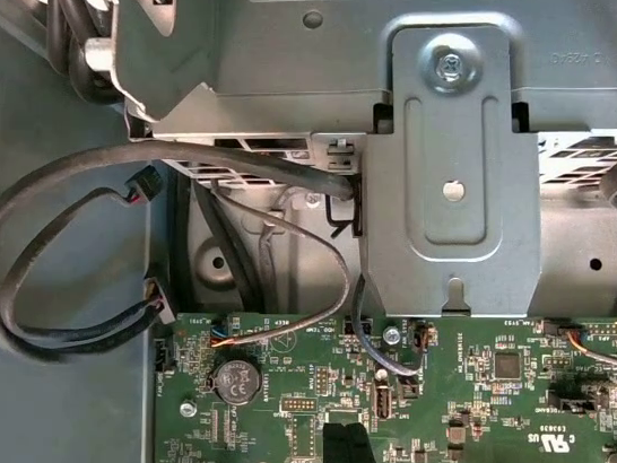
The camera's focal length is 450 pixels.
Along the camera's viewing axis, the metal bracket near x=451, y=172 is 12.7 centimetres out.
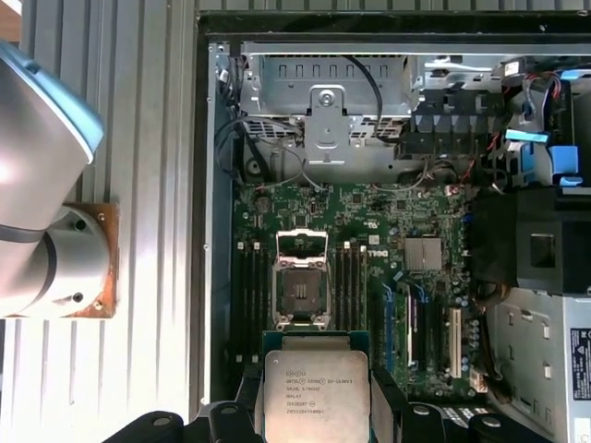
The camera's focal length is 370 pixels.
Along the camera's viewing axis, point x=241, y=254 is 47.9 centimetres out.
